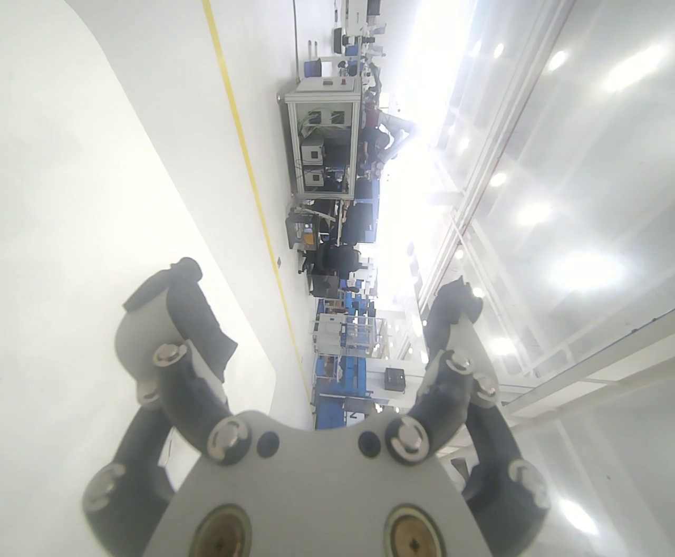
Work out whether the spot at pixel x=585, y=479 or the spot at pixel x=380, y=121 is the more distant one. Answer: the spot at pixel x=585, y=479
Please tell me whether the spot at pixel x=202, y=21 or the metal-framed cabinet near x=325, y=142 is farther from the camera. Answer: the metal-framed cabinet near x=325, y=142
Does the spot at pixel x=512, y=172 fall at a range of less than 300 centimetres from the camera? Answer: no
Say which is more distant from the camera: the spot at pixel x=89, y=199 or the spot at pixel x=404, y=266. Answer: the spot at pixel x=404, y=266
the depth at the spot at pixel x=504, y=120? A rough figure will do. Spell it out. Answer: five hundred thirty centimetres
